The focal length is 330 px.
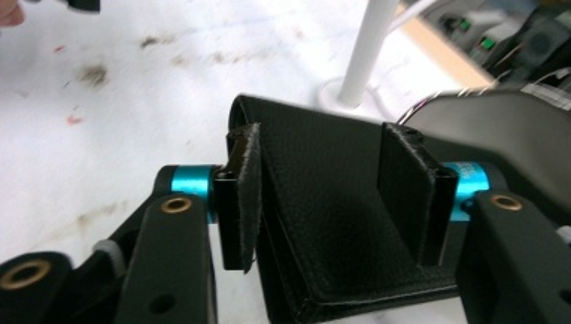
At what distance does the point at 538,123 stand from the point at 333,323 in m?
0.166

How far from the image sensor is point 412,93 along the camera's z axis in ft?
1.075

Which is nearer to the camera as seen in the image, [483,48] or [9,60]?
[9,60]

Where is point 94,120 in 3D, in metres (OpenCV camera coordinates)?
(-0.154, -0.034, 0.267)

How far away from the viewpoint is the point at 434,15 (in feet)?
5.945

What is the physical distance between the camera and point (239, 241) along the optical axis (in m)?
0.081

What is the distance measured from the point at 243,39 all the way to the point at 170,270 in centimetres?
33.3

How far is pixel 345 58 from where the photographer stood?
0.351 meters

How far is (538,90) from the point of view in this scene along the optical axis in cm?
17.8

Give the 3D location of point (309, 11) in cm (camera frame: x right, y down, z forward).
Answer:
(3.0, -18.6, 40.2)

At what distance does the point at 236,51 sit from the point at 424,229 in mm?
301

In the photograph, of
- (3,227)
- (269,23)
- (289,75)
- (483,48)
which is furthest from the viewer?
(483,48)

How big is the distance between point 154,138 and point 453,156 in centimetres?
21.7

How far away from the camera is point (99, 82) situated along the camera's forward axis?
0.292m

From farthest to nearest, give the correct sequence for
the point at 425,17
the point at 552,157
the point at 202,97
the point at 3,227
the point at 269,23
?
1. the point at 425,17
2. the point at 269,23
3. the point at 202,97
4. the point at 3,227
5. the point at 552,157

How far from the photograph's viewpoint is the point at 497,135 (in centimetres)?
19.3

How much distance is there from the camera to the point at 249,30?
14.30 inches

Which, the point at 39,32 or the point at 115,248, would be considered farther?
the point at 39,32

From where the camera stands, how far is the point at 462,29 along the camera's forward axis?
153.4 centimetres

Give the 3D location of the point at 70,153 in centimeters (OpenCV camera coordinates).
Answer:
(-16.0, -0.7, 24.6)

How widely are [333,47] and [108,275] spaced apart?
0.342 metres

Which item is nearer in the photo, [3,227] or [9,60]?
[3,227]

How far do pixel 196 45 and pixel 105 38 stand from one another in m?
0.089
